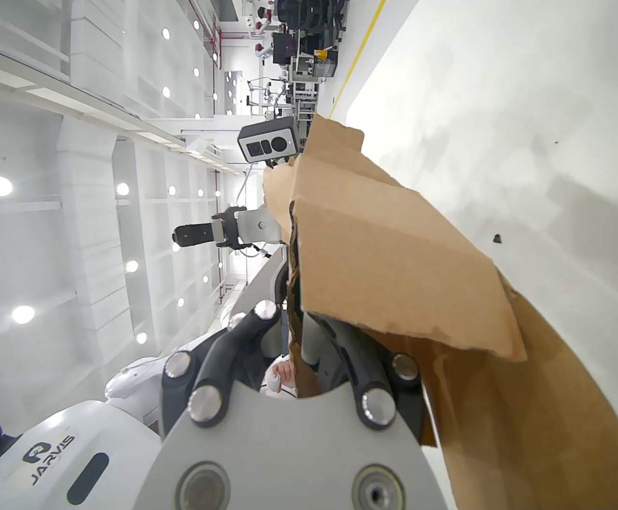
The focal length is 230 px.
I want to know how far point x=153, y=167 is from point x=363, y=106. (Unit: feet) A rough figure will do. Tell me briefly.
Answer:
Point x=153, y=167 and point x=363, y=106 sit about 18 ft from each other.
Which has more distance from the camera: point x=178, y=42 or point x=363, y=106? Answer in a sentence.
Answer:
Measured from the camera, the farther of point x=363, y=106 and point x=178, y=42 is point x=178, y=42.
Guess how far point x=94, y=330 is from the lens. (Unit: feet) A rough figure will do. Tell me briefly.
Answer:
The photo places point x=94, y=330 at a depth of 12 ft.
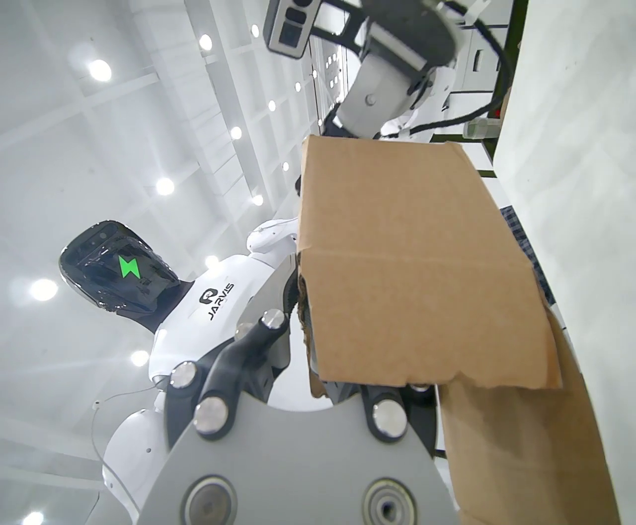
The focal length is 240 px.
I want to know how far point x=316, y=71 is from point x=248, y=224. (Unit: feet) A rough figure will do. Tell me briefly.
Answer:
Point x=316, y=71 and point x=248, y=224 sit about 14 ft from each other.
Which has more distance from the camera: point x=196, y=203 or point x=248, y=224? Answer in a sentence.
Answer:
Measured from the camera, the farther of point x=248, y=224 and point x=196, y=203 is point x=248, y=224.
Guess how far point x=58, y=340 is from the lens. (Unit: feet) A rough figure will do. Tell me briefly.
Answer:
The photo places point x=58, y=340 at a depth of 8 ft.
